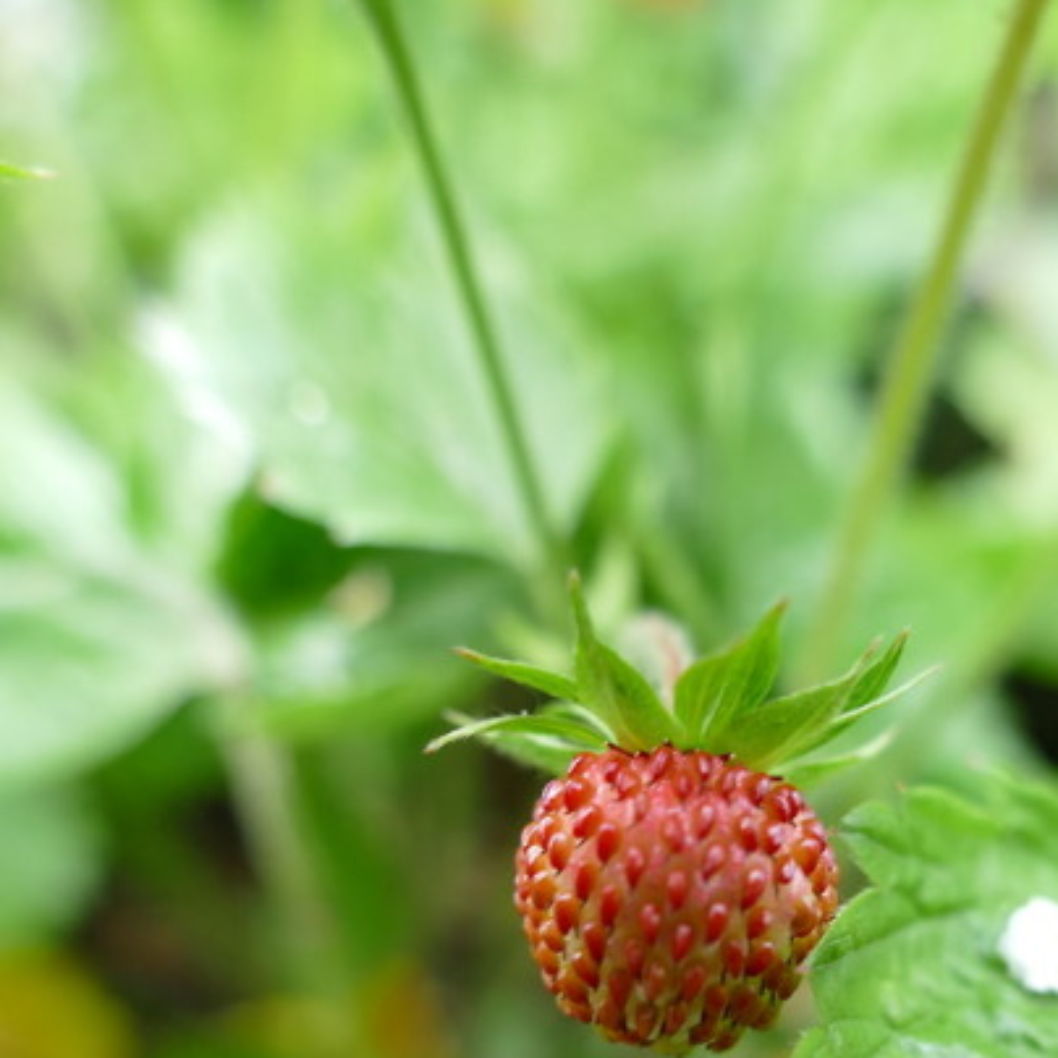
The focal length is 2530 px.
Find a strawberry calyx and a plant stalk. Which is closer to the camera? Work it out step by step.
Strawberry calyx: pixel (690, 705), depth ≈ 8.5 cm
Plant stalk: pixel (326, 978), depth ≈ 14.4 cm
Depths: 8.5 < 14.4
Answer: strawberry calyx
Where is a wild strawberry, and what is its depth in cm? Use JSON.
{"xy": [676, 831], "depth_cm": 8.2}
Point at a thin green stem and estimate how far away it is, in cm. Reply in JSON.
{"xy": [462, 268], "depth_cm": 9.9}
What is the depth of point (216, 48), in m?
0.177
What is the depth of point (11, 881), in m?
0.157
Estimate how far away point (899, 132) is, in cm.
16.0
